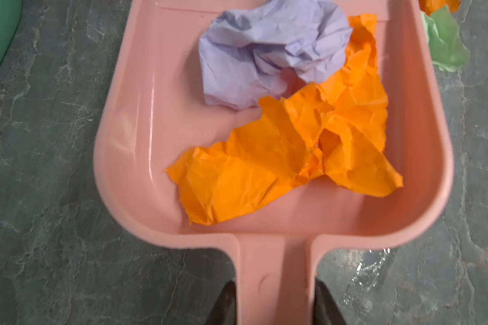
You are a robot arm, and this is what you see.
Would the pink dustpan be cut away before the middle if you cropped the photo bit by bit from its right side?
no
Does the pink dustpan lie within pixel columns width / 2 to width?
no
